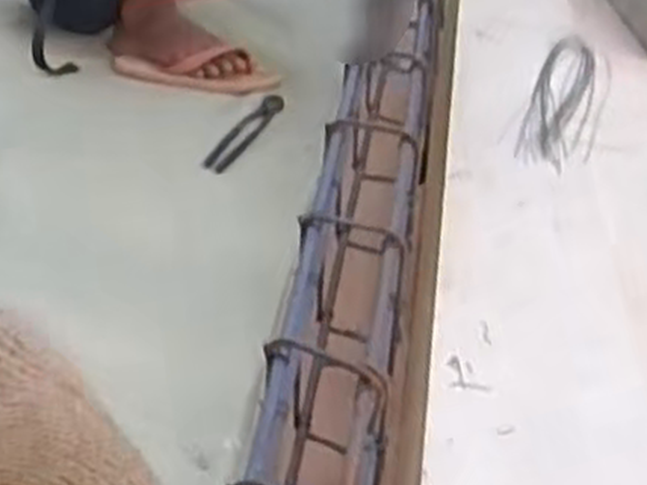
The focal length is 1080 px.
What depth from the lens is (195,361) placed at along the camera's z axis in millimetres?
1025

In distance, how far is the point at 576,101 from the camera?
165.4 cm

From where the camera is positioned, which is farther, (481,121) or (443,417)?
(481,121)

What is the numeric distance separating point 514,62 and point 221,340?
3.025ft

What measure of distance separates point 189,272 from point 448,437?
31.7cm

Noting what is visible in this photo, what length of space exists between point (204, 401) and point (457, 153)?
0.565 metres

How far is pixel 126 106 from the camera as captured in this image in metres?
1.548

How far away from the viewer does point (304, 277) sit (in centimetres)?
100.9

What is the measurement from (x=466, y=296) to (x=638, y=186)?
437 mm

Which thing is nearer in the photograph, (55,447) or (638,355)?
(55,447)

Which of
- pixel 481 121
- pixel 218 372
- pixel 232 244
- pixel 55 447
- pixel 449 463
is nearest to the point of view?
pixel 55 447

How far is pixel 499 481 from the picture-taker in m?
0.901

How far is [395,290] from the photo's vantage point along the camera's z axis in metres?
1.014

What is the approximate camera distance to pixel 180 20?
5.404 feet

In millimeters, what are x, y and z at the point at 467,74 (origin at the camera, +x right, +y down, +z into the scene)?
(222, -260, 1697)

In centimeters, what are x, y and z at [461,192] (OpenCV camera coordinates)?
(16.7, -6.1, 133.4)

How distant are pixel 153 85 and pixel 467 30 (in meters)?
0.596

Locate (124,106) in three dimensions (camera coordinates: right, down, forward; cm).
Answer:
(-28.8, -19.7, 154.7)

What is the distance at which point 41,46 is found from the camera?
5.357 feet

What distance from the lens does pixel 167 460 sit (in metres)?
0.872

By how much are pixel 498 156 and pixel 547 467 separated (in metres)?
0.582

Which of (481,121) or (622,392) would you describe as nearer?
(622,392)

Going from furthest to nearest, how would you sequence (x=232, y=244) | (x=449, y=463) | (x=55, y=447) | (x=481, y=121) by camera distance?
(x=481, y=121) > (x=232, y=244) > (x=449, y=463) > (x=55, y=447)
